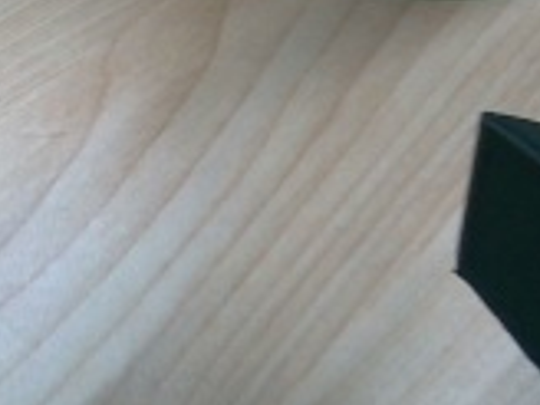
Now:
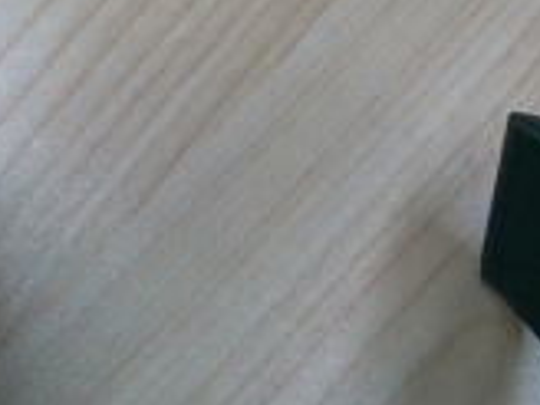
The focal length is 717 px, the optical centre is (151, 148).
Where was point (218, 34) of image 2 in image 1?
[370, 224]
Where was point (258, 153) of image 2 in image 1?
[406, 329]
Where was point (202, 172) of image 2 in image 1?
[360, 343]
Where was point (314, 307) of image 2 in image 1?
out of view
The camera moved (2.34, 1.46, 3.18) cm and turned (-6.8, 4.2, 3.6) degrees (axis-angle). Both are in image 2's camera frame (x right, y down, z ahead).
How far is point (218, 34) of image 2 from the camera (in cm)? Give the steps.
In image 1: (370, 224)
Lens distortion: small
With the camera's turn undone = (370, 224) rotated by (6.8, -4.2, -3.6) degrees = (314, 126)
Disparity in x = 314 - 218 = 96 px
Pixels from centre = 314 - 151 = 163 px
Depth = (focal length · move right - pixels from centre · move ahead) / disparity = (717 · 2.34 - 163 · 3.18) / 96 = (1677.78 - 518.34) / 96 = 1159.44 / 96 = 12.1 cm
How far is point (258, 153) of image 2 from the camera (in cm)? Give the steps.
In image 1: (406, 329)
Lens distortion: small
With the camera's turn undone = (406, 329) rotated by (6.8, -4.2, -3.6) degrees = (351, 224)
Disparity in x = 351 - 258 = 93 px
Pixels from centre = 351 - 151 = 200 px
Depth = (focal length · move right - pixels from centre · move ahead) / disparity = (717 · 2.34 - 200 · 3.18) / 93 = (1677.78 - 636) / 93 = 1041.78 / 93 = 11.2 cm
